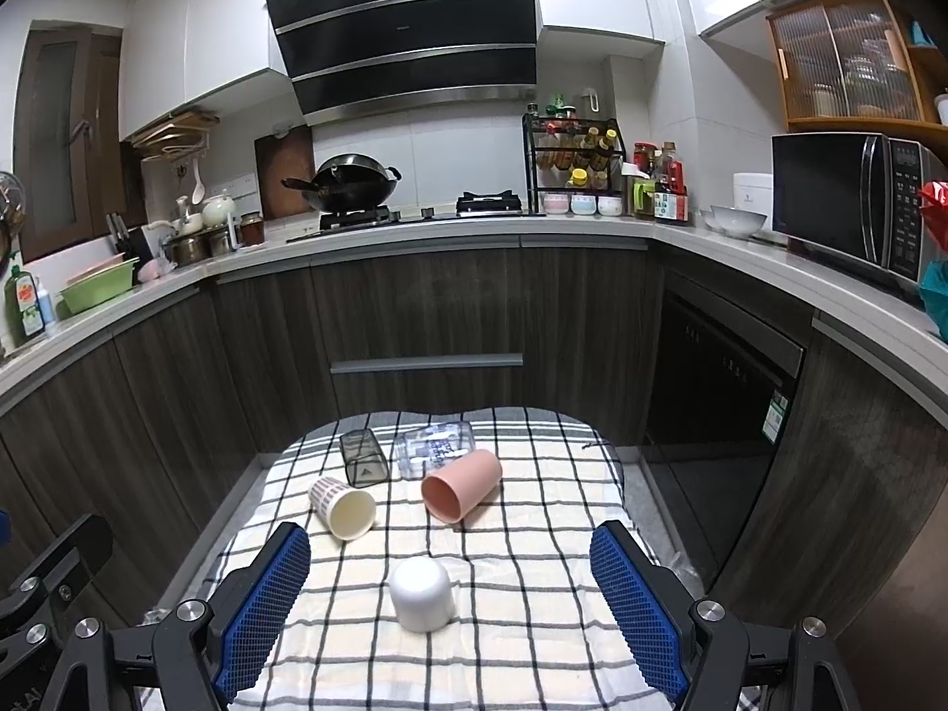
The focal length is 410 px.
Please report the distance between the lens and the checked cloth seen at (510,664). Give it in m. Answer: 0.36 metres.
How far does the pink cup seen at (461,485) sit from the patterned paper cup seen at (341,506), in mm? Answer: 158 millimetres.
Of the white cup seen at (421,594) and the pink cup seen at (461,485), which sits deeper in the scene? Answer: The pink cup.
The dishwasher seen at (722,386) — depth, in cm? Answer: 71 centimetres.
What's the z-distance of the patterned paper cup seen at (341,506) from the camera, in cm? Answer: 51 centimetres.
